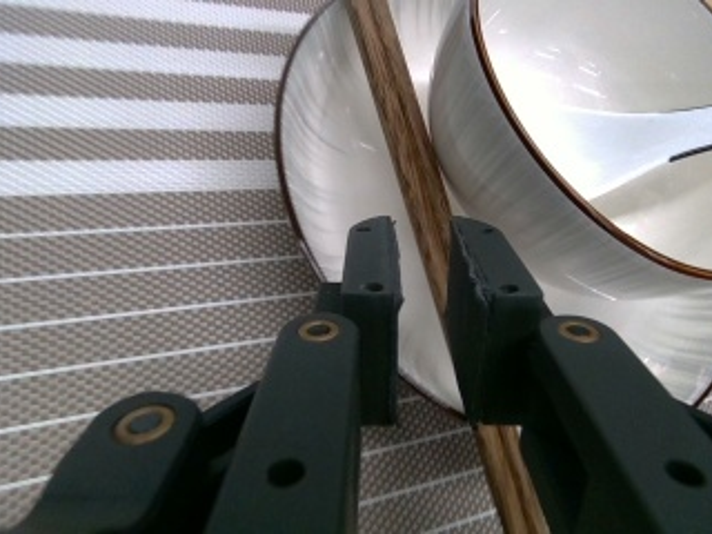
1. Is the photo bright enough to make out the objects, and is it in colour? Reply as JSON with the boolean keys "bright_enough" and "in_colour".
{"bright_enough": true, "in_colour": true}
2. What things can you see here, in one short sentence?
I can see a dark gripper, a brown wooden chopstick-like utensil, a white bowl with a spoon, a plate and a striped woven mat.
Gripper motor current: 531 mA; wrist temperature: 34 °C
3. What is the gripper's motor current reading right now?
The gripper motor current is 531 mA.
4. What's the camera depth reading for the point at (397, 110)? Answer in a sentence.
Along the camera's viewing axis, the point at (397, 110) is 13.2 centimetres out.
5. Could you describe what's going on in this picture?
A dark gripper is reaching over a table setting, with its two jaws on either side of some brown wooden chopstick-like utensil. Beneath it are a white plate and a white bowl, both with brown rims, and a white spoon rests in the bowl. They sit on a grey and white striped woven surface.
